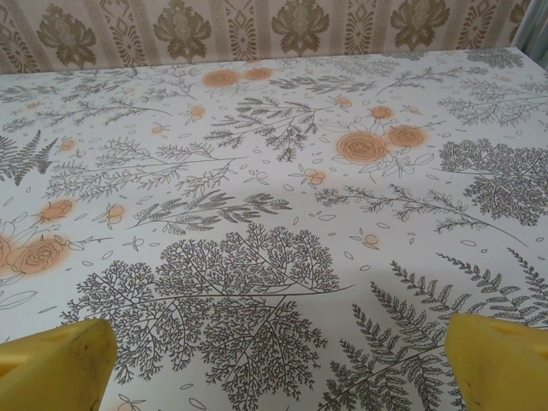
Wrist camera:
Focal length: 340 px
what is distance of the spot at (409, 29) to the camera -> 15.6 inches
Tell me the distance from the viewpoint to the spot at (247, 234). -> 8.5 inches
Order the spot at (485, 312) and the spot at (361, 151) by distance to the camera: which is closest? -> the spot at (485, 312)
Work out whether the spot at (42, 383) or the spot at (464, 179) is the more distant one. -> the spot at (464, 179)
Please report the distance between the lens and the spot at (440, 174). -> 9.7 inches
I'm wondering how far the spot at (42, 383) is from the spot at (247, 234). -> 6.1 inches
